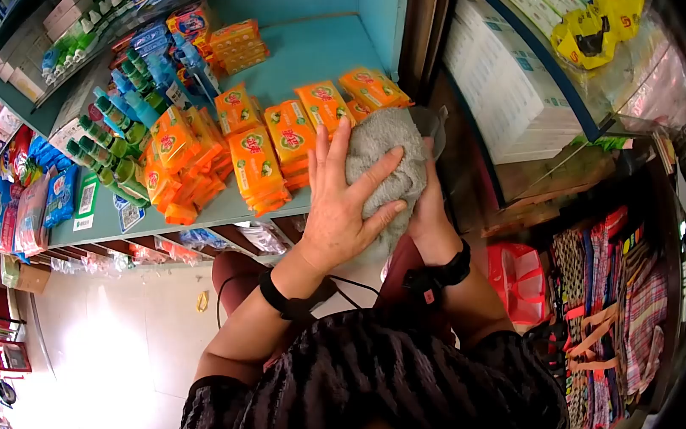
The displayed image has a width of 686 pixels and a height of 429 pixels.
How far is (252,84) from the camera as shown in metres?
0.56

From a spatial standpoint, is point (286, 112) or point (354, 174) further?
point (286, 112)

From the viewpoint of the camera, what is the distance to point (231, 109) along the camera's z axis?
1.363 feet

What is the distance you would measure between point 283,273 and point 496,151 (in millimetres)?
436

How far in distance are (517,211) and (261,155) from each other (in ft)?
2.48

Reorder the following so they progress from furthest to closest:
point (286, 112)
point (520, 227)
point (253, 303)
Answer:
1. point (520, 227)
2. point (286, 112)
3. point (253, 303)

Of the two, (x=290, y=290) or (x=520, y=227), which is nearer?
(x=290, y=290)

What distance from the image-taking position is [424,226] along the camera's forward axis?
0.32 metres

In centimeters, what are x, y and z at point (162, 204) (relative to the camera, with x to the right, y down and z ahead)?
(-30.2, -1.4, 36.5)

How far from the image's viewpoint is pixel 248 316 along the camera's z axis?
0.958ft

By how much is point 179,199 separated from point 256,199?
6.14 inches

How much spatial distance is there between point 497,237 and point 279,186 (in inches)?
40.83

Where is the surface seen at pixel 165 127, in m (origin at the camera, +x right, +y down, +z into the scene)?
(-0.293, -0.144, 0.343)

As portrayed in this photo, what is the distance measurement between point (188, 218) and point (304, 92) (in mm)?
317

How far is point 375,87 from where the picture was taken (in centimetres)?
45.4

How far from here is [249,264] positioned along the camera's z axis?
0.62 meters

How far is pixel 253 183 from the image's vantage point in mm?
369

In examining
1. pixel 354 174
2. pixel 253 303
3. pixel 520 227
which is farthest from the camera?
pixel 520 227

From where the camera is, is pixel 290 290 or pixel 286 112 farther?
pixel 286 112

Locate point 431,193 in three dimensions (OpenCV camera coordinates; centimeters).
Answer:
(10.3, -2.3, 29.1)

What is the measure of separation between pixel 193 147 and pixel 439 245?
37.6 centimetres

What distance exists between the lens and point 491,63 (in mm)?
362

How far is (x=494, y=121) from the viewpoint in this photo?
1.351ft
